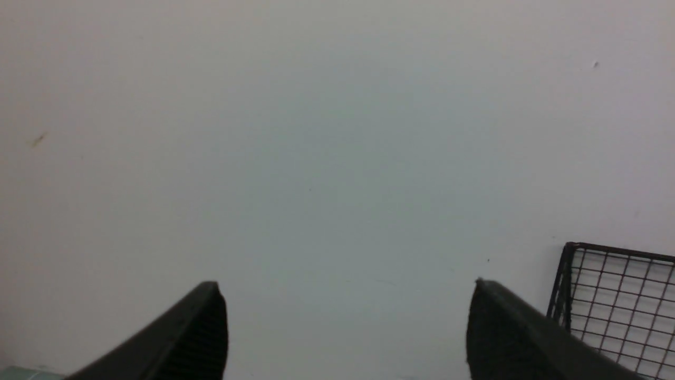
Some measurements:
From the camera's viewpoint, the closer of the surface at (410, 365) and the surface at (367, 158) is the surface at (367, 158).
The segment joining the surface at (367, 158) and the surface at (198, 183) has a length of 135 mm.
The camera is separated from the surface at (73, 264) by 428 mm.
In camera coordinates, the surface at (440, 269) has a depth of 352 mm.
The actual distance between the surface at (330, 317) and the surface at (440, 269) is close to 98 mm.
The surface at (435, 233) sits 339 mm from the camera.
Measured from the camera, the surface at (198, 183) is 365 mm away.
